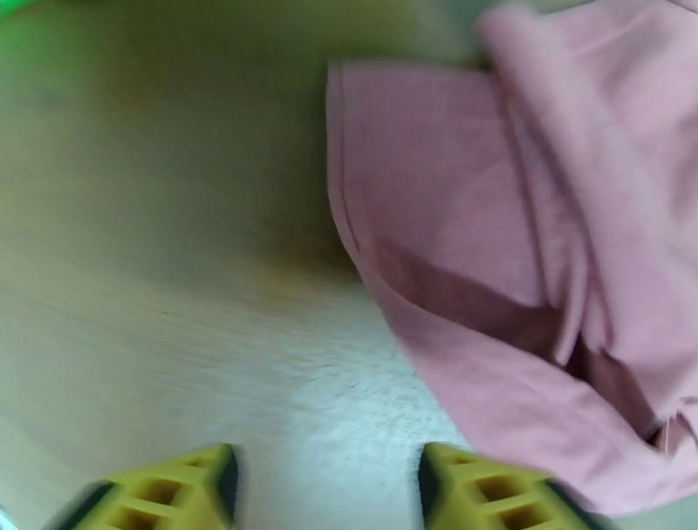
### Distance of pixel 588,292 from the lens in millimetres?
~109 mm

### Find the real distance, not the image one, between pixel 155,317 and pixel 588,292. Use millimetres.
~167 mm

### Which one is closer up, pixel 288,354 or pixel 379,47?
pixel 379,47

